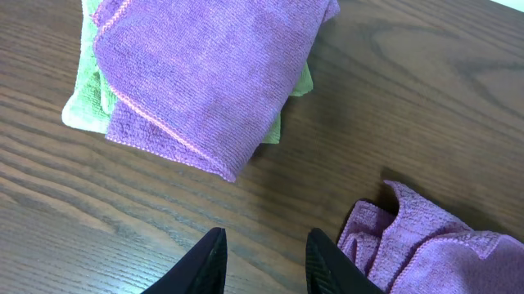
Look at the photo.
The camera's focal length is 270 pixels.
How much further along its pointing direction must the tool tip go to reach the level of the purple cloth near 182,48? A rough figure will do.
10 cm forward.
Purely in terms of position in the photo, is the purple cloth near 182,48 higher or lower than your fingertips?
The purple cloth near 182,48 is higher in the photo.
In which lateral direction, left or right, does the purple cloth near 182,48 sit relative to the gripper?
It's left for the purple cloth near 182,48.
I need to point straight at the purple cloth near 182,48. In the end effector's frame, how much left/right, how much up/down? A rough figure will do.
It's 5 cm left and 6 cm up.
